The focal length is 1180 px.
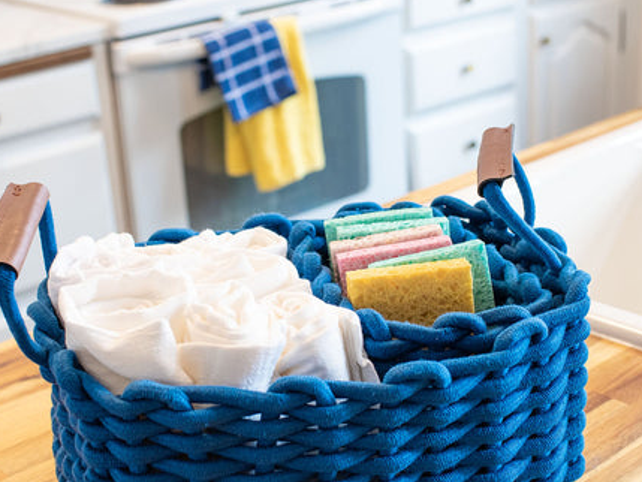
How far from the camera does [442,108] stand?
303 cm

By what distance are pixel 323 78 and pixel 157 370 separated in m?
2.01

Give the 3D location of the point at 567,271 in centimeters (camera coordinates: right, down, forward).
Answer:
(17, 2, 79)

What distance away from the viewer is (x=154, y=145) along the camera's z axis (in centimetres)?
241

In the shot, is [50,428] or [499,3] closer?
[50,428]

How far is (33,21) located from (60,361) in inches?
70.9

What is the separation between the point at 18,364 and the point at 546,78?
8.02 ft

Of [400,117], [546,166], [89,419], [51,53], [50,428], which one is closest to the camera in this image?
[89,419]

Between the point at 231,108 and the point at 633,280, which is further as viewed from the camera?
the point at 231,108

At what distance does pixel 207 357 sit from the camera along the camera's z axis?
2.23ft

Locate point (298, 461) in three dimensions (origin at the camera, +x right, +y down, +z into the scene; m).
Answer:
(-0.01, 0.13, 0.69)

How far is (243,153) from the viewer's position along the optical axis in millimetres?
2501

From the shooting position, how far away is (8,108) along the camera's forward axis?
7.29ft

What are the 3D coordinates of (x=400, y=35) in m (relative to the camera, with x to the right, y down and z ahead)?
(0.19, -0.49, 2.82)

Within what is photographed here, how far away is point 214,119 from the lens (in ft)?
8.13

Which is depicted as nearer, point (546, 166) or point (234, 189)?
point (546, 166)

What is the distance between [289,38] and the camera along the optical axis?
248 centimetres

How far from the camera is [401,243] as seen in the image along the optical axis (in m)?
0.84

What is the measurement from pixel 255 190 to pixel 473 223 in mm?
1679

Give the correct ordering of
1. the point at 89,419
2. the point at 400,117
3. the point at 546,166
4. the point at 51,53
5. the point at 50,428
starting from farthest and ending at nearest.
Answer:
the point at 400,117 > the point at 51,53 > the point at 546,166 > the point at 50,428 > the point at 89,419

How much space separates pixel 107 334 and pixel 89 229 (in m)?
1.71

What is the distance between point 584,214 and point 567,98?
70.0 inches

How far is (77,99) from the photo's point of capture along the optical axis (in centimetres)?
230
